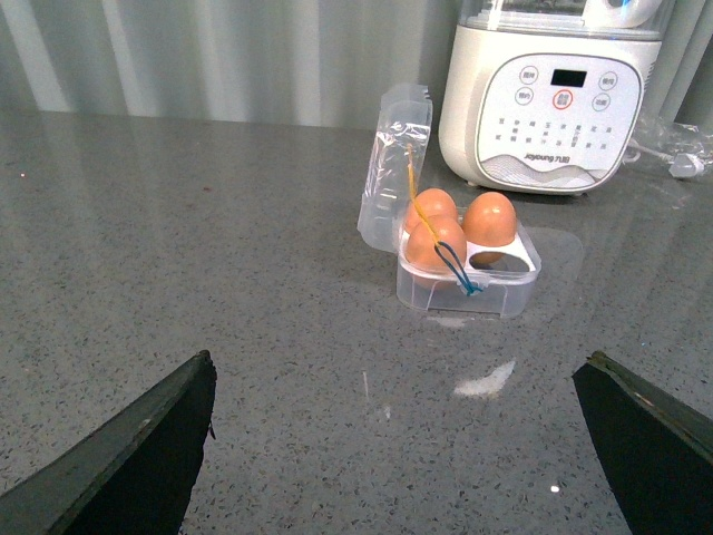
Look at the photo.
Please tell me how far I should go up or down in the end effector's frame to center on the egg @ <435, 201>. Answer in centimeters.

down 5.0

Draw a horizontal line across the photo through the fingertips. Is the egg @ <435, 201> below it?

no

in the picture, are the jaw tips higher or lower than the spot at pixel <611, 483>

higher

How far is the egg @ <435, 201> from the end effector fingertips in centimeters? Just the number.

25.0

